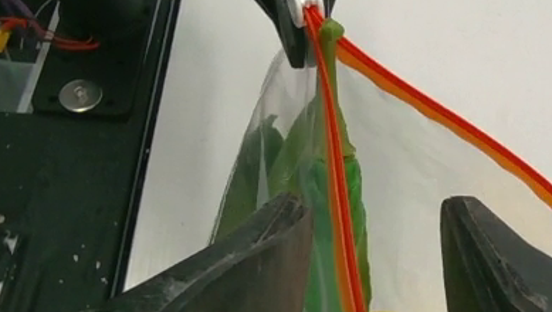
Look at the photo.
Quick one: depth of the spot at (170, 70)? Estimated at 0.519 m.
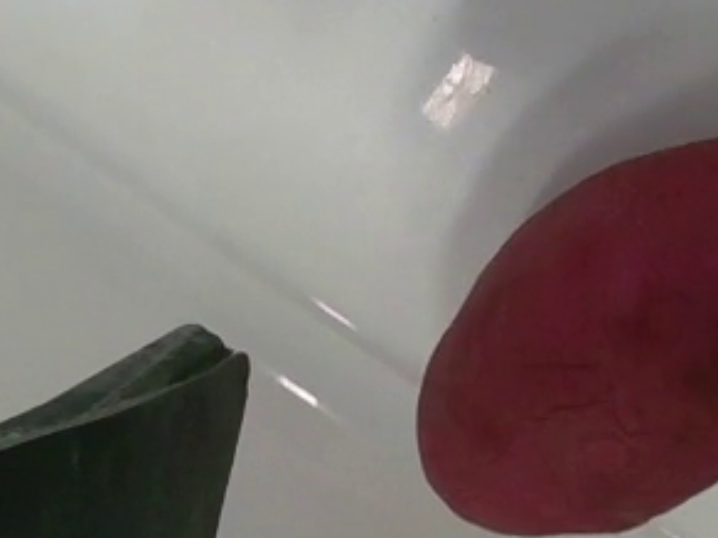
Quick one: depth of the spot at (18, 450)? Estimated at 0.102 m.
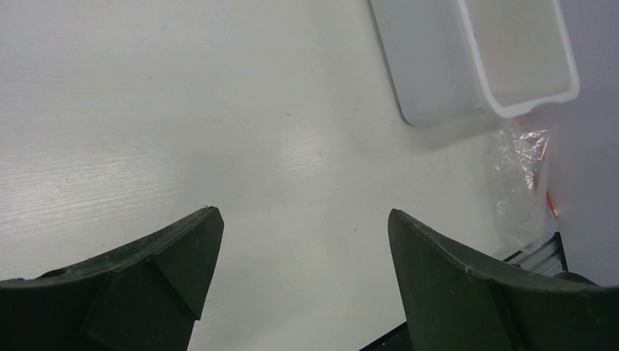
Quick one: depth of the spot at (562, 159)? Estimated at 0.698 m.
